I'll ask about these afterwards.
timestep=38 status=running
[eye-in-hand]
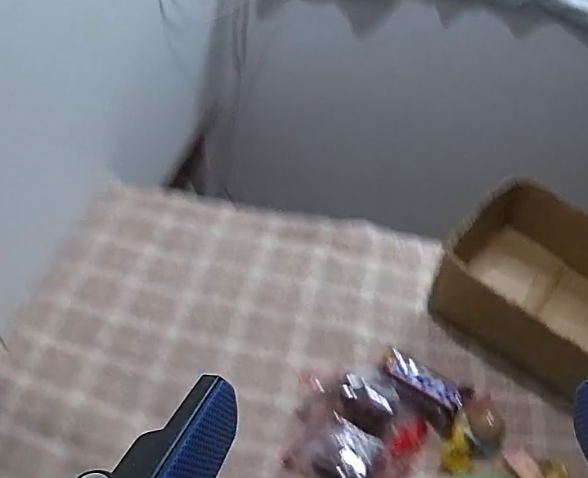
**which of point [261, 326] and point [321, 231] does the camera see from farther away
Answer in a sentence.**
Given point [261, 326] and point [321, 231], the farther one from the lens is point [321, 231].

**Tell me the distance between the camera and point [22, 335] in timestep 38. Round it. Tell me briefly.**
Point [22, 335] in timestep 38 is at a depth of 36cm.

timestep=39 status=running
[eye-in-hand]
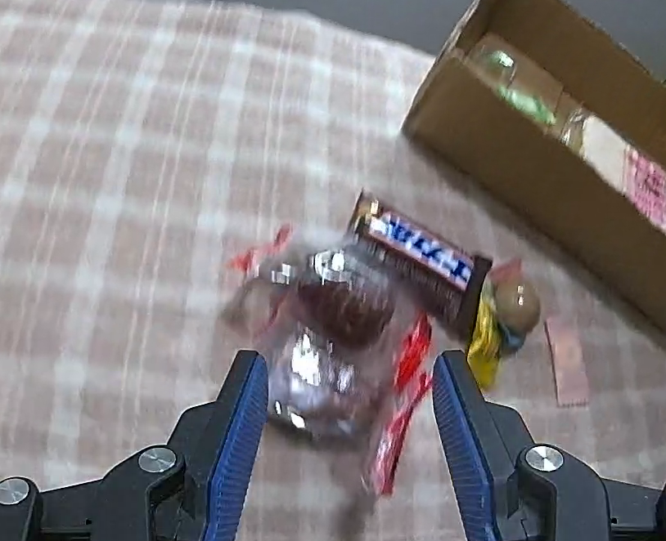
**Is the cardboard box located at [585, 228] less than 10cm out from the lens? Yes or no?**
no

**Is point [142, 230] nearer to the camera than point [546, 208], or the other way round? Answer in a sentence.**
From the camera's viewpoint, the closer of point [546, 208] and point [142, 230] is point [142, 230].

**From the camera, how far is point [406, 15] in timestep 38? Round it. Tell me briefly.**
Point [406, 15] in timestep 38 sits 72cm from the camera.

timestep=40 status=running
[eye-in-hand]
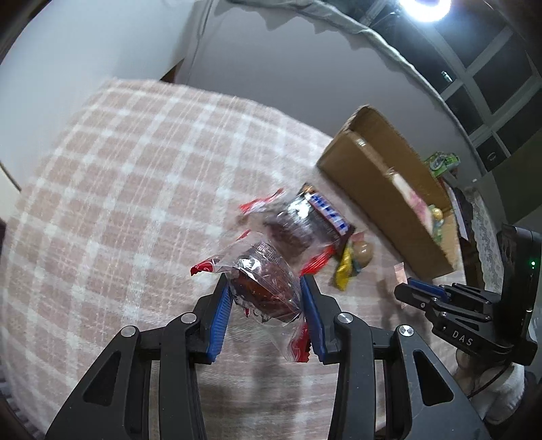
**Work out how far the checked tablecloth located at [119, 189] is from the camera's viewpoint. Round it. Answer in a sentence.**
The checked tablecloth located at [119, 189] has a depth from the camera of 14cm.

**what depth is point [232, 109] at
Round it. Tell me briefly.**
In this image, the depth of point [232, 109] is roughly 23cm.

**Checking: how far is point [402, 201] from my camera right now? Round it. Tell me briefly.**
The distance from the camera to point [402, 201] is 19cm.

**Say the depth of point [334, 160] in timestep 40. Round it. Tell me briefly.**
The camera is separated from point [334, 160] in timestep 40 by 22cm.

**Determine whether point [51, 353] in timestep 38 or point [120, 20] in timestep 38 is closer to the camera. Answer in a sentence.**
In the comparison between point [51, 353] in timestep 38 and point [120, 20] in timestep 38, the closer to the camera is point [51, 353] in timestep 38.

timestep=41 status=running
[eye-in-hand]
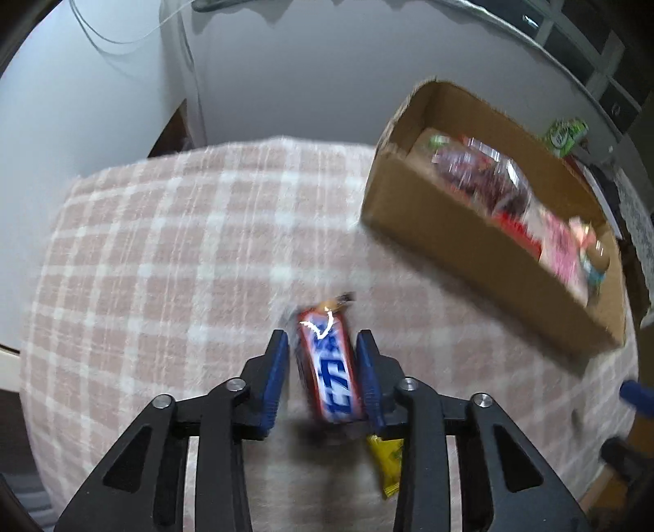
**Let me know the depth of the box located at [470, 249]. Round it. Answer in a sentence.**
From the viewpoint of this photo, the box located at [470, 249] is 12cm away.

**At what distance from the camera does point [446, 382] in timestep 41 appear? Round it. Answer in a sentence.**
The estimated depth of point [446, 382] in timestep 41 from the camera is 13cm.

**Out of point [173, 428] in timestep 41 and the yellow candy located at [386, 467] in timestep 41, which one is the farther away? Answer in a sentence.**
Out of point [173, 428] in timestep 41 and the yellow candy located at [386, 467] in timestep 41, the one further from the camera is the yellow candy located at [386, 467] in timestep 41.

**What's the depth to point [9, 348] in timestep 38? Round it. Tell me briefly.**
The camera is separated from point [9, 348] in timestep 38 by 35cm.

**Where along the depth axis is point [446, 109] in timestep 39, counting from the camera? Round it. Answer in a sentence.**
The distance between the lens and point [446, 109] in timestep 39 is 25cm.

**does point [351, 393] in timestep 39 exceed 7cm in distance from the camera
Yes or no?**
yes

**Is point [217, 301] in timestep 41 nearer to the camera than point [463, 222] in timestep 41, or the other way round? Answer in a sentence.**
Checking point [463, 222] in timestep 41 against point [217, 301] in timestep 41, the one with less depth is point [463, 222] in timestep 41.

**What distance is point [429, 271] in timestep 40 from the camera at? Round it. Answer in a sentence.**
Along the camera's viewing axis, point [429, 271] in timestep 40 is 23cm out.

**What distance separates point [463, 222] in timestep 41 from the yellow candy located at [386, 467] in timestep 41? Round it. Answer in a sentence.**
The distance of point [463, 222] in timestep 41 from the yellow candy located at [386, 467] in timestep 41 is about 13cm.

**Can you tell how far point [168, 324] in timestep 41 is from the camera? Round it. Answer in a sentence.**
Seen from the camera, point [168, 324] in timestep 41 lies at a depth of 13cm.

